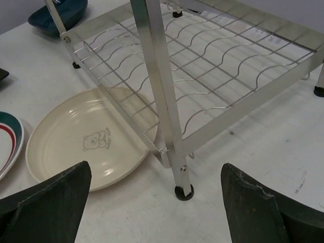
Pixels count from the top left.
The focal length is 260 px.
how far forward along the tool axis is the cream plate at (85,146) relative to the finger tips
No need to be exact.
16 centimeters ahead.
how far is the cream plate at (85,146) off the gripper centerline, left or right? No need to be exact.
Close to 12 centimeters left.
